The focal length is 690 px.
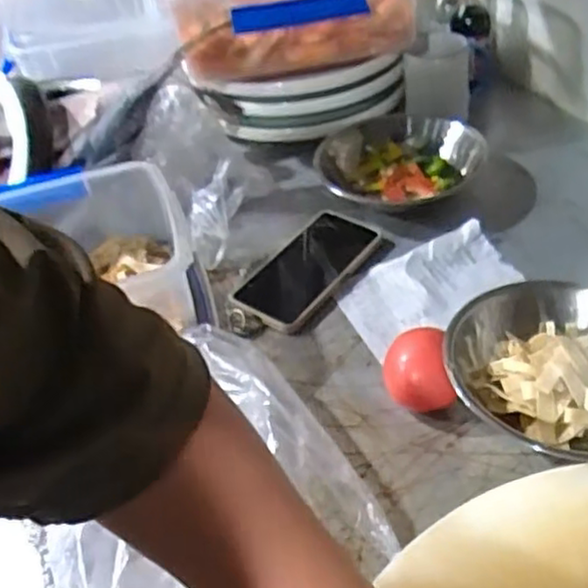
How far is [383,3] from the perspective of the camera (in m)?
0.821

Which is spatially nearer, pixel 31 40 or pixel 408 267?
pixel 408 267

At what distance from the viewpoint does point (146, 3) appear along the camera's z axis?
118.4cm

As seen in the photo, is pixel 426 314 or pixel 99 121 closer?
pixel 426 314

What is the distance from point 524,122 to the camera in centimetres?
89.8

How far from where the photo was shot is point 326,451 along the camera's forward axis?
19.80 inches

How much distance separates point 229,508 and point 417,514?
0.230m

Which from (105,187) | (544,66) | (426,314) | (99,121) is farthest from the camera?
(544,66)

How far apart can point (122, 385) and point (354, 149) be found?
621mm

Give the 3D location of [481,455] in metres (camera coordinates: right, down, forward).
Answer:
(0.146, 0.125, 0.514)

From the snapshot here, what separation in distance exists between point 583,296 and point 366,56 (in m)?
0.440

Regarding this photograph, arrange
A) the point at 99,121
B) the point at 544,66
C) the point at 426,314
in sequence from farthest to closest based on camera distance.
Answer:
the point at 544,66 → the point at 99,121 → the point at 426,314

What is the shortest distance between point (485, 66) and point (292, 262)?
54.2 centimetres

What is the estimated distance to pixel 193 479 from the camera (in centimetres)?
29.9

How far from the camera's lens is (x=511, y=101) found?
0.945 meters

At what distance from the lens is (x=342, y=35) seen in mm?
827

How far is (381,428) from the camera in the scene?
1.815ft

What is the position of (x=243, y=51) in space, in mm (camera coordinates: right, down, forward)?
(-55, -278, 832)

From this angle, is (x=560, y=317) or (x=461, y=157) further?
(x=461, y=157)

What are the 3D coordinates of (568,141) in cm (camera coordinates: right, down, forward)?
(33.3, -18.5, 82.0)

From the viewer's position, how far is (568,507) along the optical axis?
0.415 metres

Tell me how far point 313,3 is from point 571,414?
530 mm

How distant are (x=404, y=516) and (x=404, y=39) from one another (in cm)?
59.5
